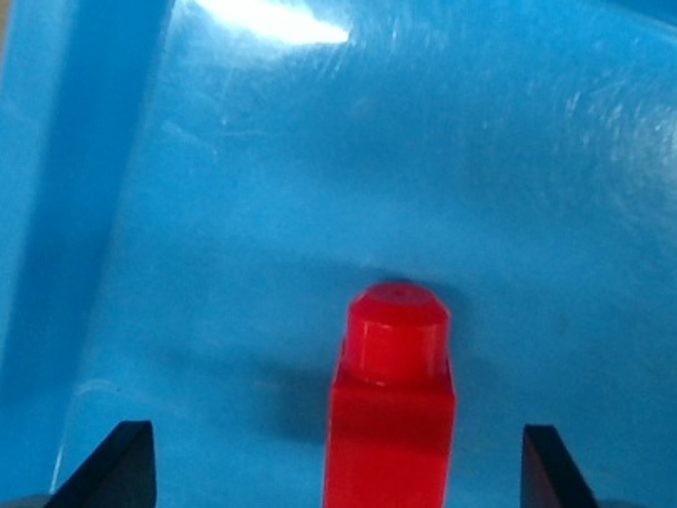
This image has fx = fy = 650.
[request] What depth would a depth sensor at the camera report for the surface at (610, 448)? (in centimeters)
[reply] 19.0
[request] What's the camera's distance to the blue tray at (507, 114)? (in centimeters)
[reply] 16.4
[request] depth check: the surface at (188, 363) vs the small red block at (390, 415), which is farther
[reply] surface at (188, 363)
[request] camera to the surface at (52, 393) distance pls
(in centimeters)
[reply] 19.3
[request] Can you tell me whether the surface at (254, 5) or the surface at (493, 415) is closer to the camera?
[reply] surface at (254, 5)
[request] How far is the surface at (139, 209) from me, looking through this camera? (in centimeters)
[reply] 18.1
